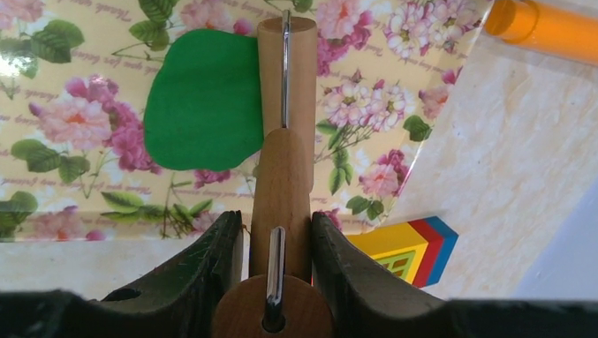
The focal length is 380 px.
Which has the larger distance to the camera, the spot at column 465, row 252 or the spot at column 19, row 99?
A: the spot at column 19, row 99
B: the spot at column 465, row 252
Answer:
B
how much further back is the spot at column 90, row 130 compared to the spot at column 230, row 233
A: 0.07 meters
B: 0.04 meters
Answer:
A
Given the spot at column 522, row 183 and the spot at column 466, row 73, return the one closer to the camera.
A: the spot at column 522, row 183
B: the spot at column 466, row 73
Answer:
B
How far away from the viewer does the spot at column 329, row 243 sit?
A: 0.05 meters
B: 0.11 meters
Answer:
B
If you measured straight from the spot at column 522, row 183 to the spot at column 465, row 252 with a ruler, what would you get?
A: 0.07 meters
B: 0.10 meters
Answer:
B
dist the spot at column 230, row 233 to the spot at column 90, row 130?
A: 0.08 meters
B: 0.12 meters
Answer:
B
